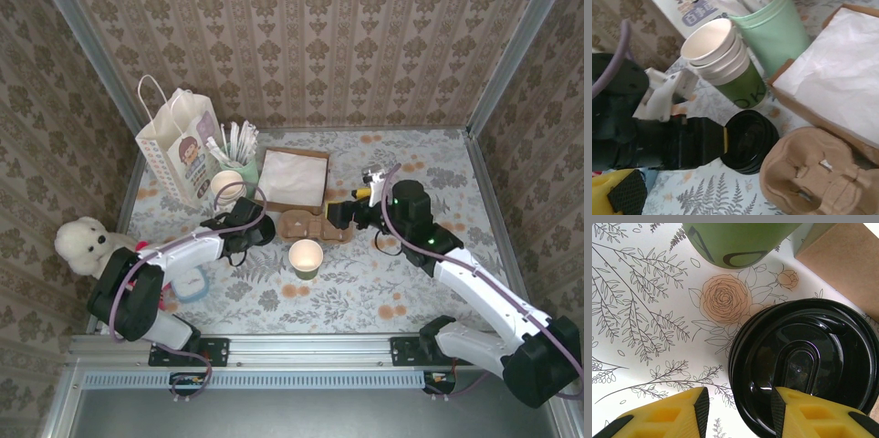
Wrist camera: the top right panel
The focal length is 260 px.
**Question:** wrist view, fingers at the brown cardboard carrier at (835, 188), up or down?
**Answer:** down

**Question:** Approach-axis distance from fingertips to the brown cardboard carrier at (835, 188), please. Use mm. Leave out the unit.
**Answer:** 137

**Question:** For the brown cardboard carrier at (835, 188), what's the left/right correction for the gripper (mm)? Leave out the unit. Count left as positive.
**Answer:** -71

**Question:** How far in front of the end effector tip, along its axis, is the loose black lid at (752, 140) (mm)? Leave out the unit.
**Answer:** 246

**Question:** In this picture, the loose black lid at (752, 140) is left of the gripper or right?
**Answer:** left

